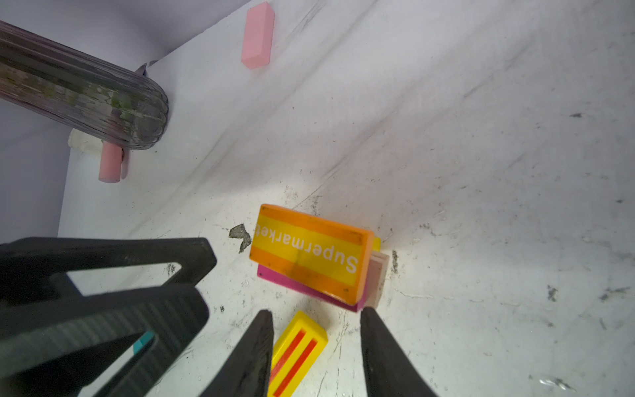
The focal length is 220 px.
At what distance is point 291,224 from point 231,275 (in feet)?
0.53

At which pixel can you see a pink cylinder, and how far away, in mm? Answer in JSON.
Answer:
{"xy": [110, 164], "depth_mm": 347}

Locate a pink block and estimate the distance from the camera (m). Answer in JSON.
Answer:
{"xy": [258, 34], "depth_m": 0.243}

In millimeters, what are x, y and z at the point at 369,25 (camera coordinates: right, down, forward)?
(50, -139, 199)

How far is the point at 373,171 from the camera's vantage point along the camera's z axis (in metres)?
0.18

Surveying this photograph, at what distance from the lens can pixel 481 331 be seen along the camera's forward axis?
13.6 cm

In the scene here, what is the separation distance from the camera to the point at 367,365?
8.5cm

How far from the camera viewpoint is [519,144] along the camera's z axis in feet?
0.46

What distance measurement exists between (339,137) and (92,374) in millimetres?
199

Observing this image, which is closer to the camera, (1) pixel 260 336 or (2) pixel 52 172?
(1) pixel 260 336

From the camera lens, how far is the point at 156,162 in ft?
1.08

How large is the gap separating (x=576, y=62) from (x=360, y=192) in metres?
0.15

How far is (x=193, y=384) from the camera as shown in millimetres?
236

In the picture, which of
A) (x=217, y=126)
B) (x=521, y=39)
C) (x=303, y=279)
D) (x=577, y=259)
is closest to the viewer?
(x=303, y=279)

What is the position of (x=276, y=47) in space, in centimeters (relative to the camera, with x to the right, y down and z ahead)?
(-4.1, -15.1, 24.9)

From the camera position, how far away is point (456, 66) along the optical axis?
0.16 m

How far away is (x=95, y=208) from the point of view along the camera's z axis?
15.91 inches

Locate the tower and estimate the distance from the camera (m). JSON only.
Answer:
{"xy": [309, 254], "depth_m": 0.100}

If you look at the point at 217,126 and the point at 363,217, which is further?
the point at 217,126

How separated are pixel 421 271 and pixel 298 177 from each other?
12.4 centimetres
